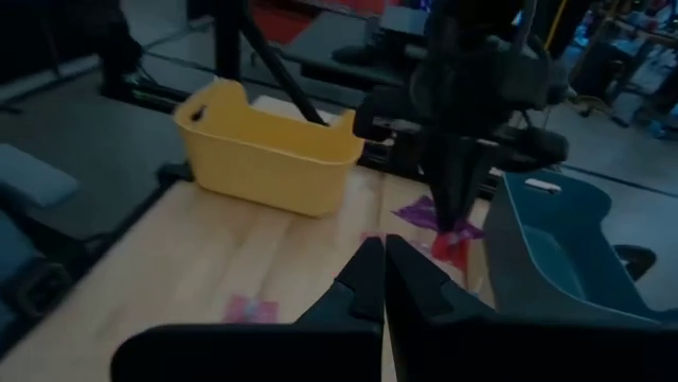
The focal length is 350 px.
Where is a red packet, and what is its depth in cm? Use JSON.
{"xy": [248, 311], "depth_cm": 40.5}
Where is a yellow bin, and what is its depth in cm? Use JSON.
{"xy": [271, 159], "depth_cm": 47.3}
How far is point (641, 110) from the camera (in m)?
3.668
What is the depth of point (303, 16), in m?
2.301
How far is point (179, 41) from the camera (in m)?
2.944
